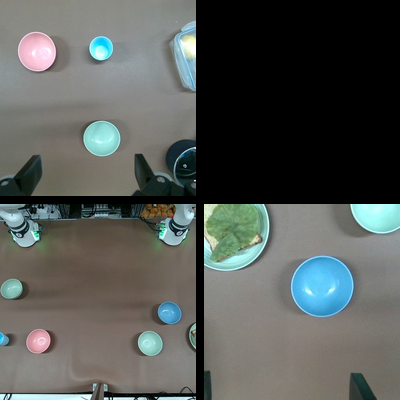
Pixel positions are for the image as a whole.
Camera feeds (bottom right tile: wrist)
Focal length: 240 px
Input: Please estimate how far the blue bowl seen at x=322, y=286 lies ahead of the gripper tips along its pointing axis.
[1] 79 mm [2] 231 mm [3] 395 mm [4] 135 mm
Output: 3
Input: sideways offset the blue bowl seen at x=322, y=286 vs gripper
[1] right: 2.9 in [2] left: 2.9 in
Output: 1
